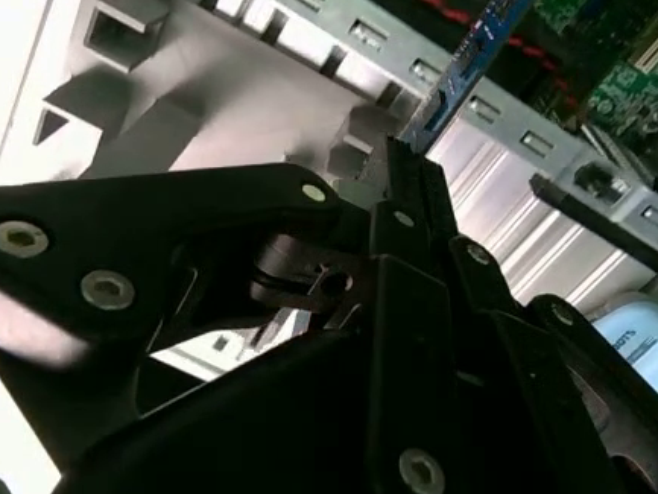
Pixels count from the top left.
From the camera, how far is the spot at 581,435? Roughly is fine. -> Estimated at 8 cm.
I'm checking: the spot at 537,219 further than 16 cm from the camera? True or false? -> True.
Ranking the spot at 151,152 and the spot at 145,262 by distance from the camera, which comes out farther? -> The spot at 151,152, by depth.
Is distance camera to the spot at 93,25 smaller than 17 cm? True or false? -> False.
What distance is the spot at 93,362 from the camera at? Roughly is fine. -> The depth is 7 cm.
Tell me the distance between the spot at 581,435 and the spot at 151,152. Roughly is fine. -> approx 29 cm
